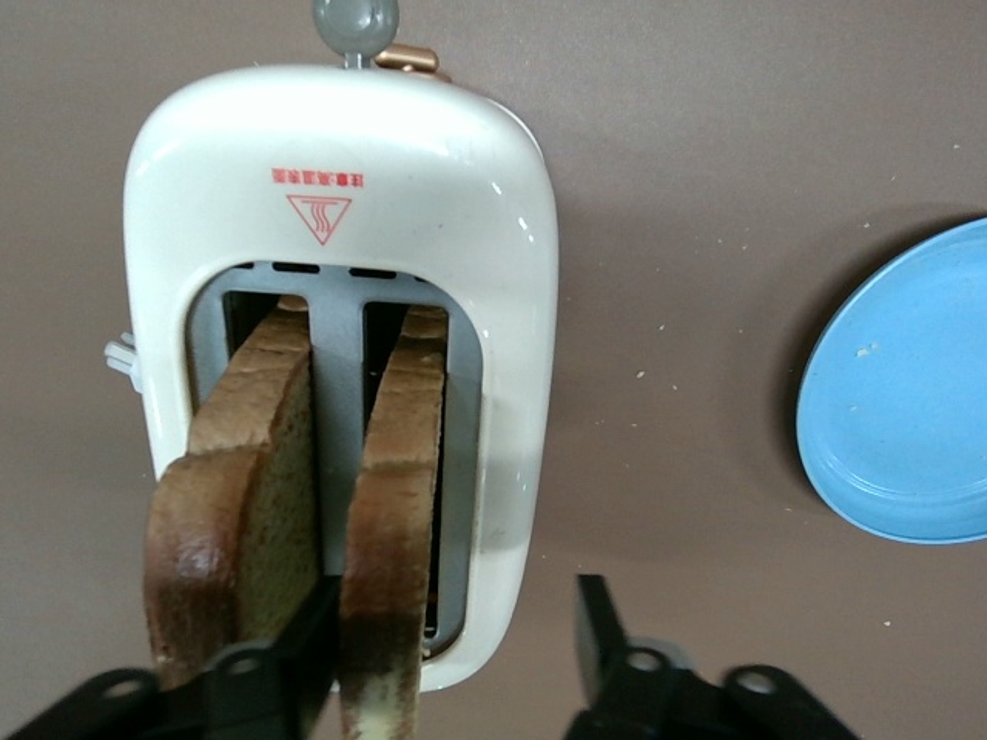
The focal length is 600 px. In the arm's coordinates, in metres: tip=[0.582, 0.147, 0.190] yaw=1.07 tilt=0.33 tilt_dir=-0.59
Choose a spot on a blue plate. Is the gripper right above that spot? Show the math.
Blue plate: pixel (892, 400)
Going straight down, the gripper lands at: (470, 521)
Offset right in the image ≈ 0.234 m
Offset up in the image ≈ -0.032 m (measured in the arm's xy plane; from this camera angle, the point appears above the landing spot)
Image right, in the arm's axes = (cos(yaw), sin(yaw)) = (cos(1.07), sin(1.07)) = (0.480, 0.877)
Image up, in the arm's axes = (-sin(yaw), cos(yaw)) = (-0.877, 0.480)
Move = offset right * image right + offset up * image up = 0.234 * (0.480, 0.877) + (-0.032) * (-0.877, 0.480) = (0.140, 0.190) m
Goal = tip + move = (0.582, 0.147) + (0.140, 0.190) = (0.722, 0.337) m
Distance to move = sqrt(0.140^2 + 0.190^2) = 0.236 m
Lined up (within 0.02 m)? 0.236 >= 0.02, so no
